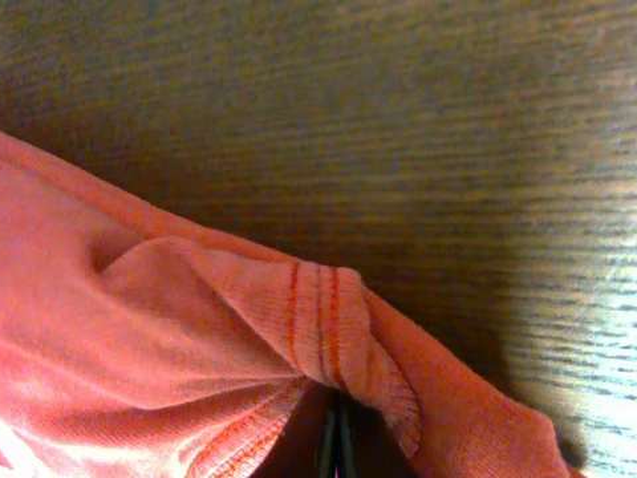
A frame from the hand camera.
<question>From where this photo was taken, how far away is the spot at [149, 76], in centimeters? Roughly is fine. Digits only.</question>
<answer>10</answer>
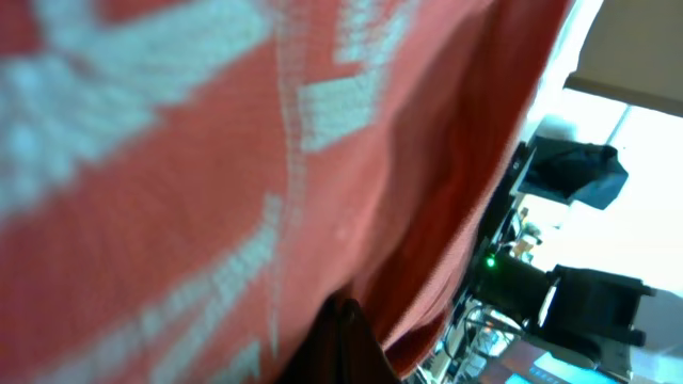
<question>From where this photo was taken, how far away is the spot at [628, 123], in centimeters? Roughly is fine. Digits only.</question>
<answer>300</answer>
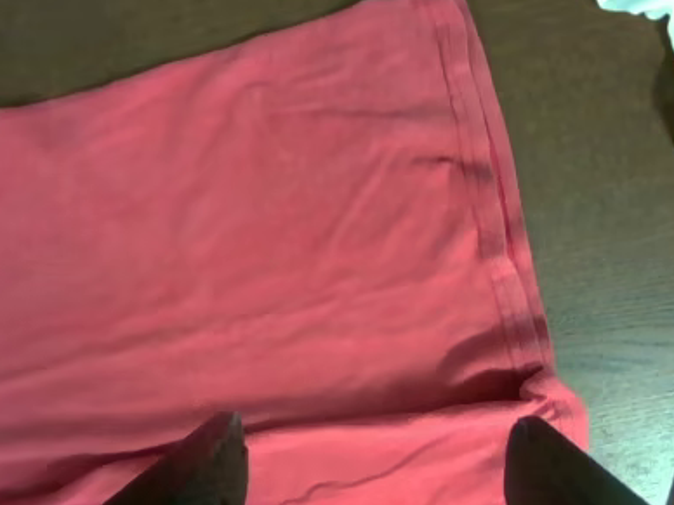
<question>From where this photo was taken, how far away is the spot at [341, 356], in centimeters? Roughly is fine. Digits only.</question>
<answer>31</answer>
